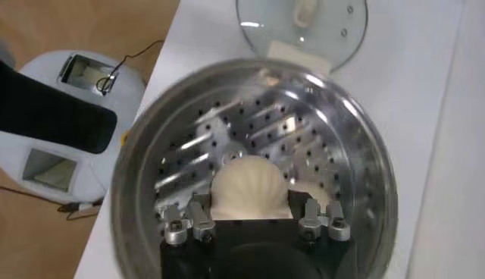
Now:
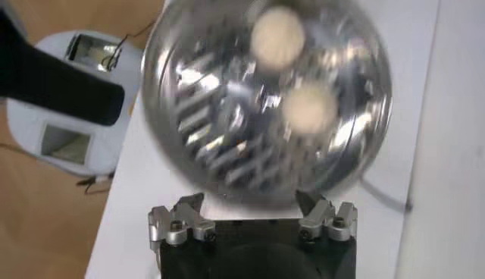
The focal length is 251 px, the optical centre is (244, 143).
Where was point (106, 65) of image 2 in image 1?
[101, 87]
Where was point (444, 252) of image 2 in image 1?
out of view
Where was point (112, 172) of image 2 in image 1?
[98, 201]
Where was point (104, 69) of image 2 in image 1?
[98, 91]
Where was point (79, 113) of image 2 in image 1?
[67, 141]
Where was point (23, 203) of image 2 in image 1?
out of view
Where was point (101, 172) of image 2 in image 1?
[85, 200]
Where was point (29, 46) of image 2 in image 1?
[19, 74]
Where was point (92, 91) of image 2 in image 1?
[81, 119]
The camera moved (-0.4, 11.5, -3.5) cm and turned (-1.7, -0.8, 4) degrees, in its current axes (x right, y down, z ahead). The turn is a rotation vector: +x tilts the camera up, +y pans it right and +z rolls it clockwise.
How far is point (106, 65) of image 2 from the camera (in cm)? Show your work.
Same point in image 1: (101, 87)
Lens distortion: small
With the camera's turn undone = (101, 87) rotated by (1.7, 0.8, -4) degrees = (101, 90)
Parallax in y = 90 - 65 = 25 px
Pixels from centre = 90 - 143 = -53 px
Depth = (focal length * move down - pixels from centre * move ahead) / parallax = (251 * 11.5 - (-53) * (-3.5)) / 25 = (2886.5 - 185.5) / 25 = 2701 / 25 = 108.0 cm
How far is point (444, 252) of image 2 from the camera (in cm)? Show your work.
Same point in image 1: out of view, so can't triangulate
Depth by eye ~ 50.6 cm
